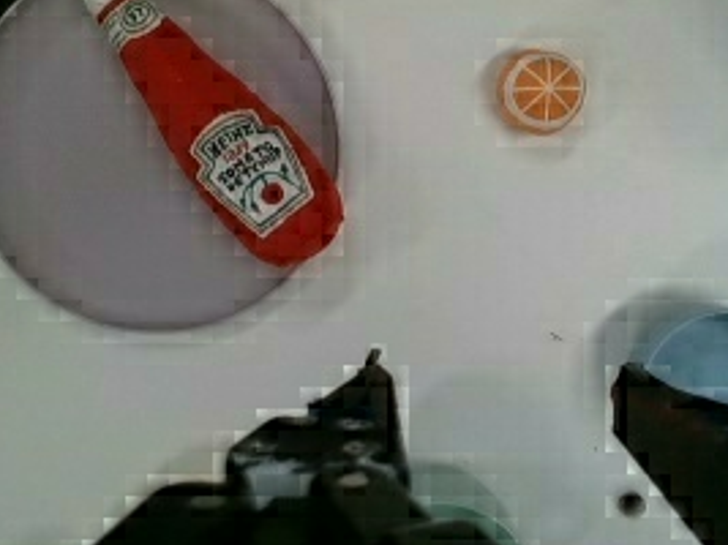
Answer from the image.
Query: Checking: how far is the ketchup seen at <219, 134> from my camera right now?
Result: Approx. 19.8in
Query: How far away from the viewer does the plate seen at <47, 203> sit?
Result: Approx. 21.6in
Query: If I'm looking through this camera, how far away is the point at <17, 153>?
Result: Approx. 21.3in
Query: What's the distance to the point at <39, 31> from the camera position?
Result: Approx. 20.7in
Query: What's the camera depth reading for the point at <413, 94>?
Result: Approx. 22.3in
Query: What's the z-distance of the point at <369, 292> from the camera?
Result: Approx. 22.6in
